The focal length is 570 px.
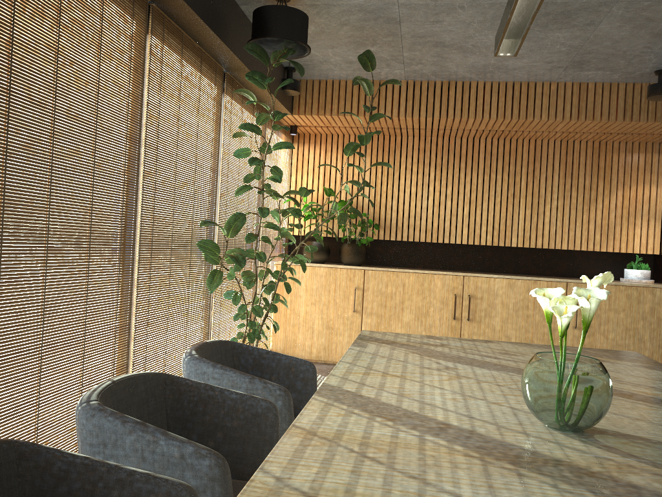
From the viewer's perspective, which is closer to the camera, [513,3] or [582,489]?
[582,489]

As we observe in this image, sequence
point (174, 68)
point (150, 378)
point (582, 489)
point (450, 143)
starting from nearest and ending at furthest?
point (582, 489) < point (150, 378) < point (174, 68) < point (450, 143)

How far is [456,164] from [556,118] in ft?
5.15

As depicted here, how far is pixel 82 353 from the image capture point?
3278 mm

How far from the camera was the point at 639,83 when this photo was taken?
631cm

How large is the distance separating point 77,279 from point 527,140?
20.2 feet

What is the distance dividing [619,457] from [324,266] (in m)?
5.75

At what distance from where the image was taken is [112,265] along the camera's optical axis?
381 cm

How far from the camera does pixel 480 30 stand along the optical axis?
509 centimetres

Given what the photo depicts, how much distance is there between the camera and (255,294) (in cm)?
542

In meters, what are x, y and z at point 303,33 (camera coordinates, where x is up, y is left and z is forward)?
(1.68, 0.22, 4.51)

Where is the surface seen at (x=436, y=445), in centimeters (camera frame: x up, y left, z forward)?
(-59, -32, 172)

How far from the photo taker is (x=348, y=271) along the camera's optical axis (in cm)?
733

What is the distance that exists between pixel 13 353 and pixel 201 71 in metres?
2.85

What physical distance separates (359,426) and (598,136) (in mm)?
6488

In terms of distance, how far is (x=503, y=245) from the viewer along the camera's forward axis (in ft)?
25.0

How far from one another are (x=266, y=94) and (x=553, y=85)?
10.5 feet

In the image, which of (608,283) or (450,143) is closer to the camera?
(608,283)

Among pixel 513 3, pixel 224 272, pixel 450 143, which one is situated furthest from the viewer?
pixel 450 143

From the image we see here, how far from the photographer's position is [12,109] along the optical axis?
2.62m

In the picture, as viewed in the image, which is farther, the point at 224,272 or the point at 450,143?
the point at 450,143

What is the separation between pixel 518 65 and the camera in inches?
234

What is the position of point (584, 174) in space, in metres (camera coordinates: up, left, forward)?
(0.96, -3.30, 7.47)
